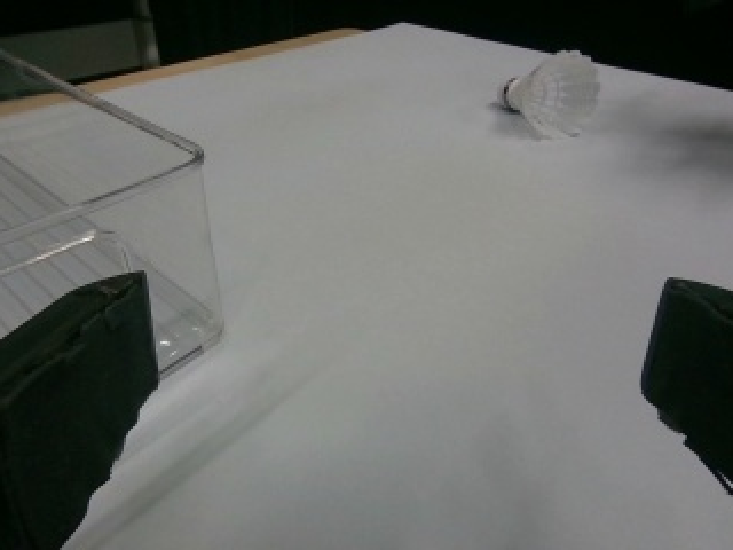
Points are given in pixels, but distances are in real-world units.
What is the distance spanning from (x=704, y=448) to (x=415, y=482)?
0.10m

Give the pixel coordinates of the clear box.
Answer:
(14, 230)

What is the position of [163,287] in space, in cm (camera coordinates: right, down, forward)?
(-6.8, 0.4, 16.5)

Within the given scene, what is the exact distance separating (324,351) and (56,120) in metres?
0.16

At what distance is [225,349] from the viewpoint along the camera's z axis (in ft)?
0.64

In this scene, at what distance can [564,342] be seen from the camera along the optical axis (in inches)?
8.37

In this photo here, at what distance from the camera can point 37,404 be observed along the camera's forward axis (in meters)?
0.06

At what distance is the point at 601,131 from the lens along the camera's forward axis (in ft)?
1.33

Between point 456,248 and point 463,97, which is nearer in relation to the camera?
point 456,248

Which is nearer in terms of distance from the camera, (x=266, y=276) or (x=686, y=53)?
(x=266, y=276)

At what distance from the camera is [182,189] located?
152 millimetres

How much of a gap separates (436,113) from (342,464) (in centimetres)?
32.8

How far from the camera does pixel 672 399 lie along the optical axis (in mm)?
81

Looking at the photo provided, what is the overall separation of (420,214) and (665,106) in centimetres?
33.0

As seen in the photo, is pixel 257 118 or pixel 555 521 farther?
pixel 257 118

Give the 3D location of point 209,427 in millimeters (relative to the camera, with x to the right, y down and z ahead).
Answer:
(-54, 52, 168)

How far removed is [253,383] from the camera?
18.3 centimetres

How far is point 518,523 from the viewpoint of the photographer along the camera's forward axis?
0.15m
